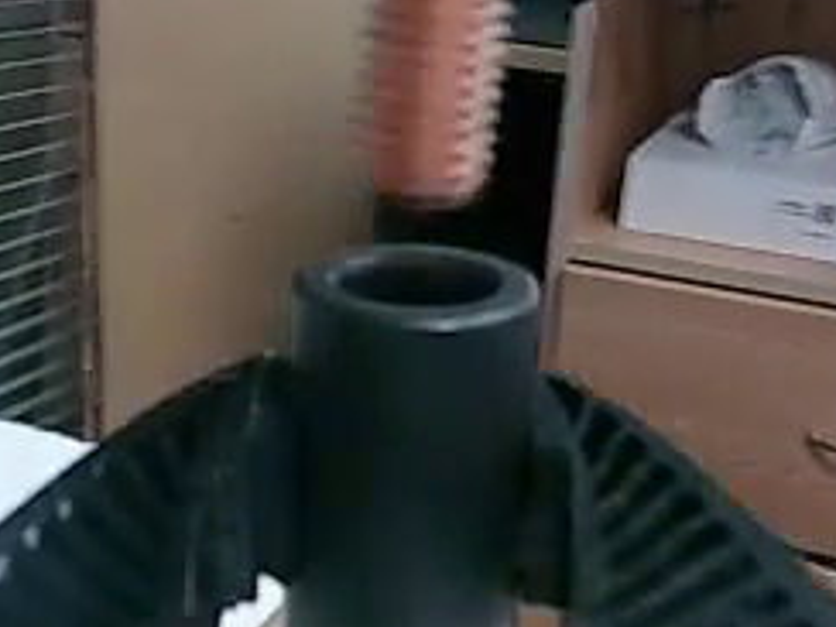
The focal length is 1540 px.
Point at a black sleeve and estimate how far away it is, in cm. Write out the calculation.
Location: (412, 505)
Edges: (305, 498), (524, 505)
Size in pixels = √((524 − 305)² + (505 − 498)²) = 219 px
Real size ≈ 1.9 cm
Distance from the camera = focal length × real size ÷ size in pixels = 1540 × 1.9 ÷ 219 = 13.4 cm
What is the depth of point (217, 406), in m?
0.123
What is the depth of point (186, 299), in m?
1.468
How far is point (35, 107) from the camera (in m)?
1.327
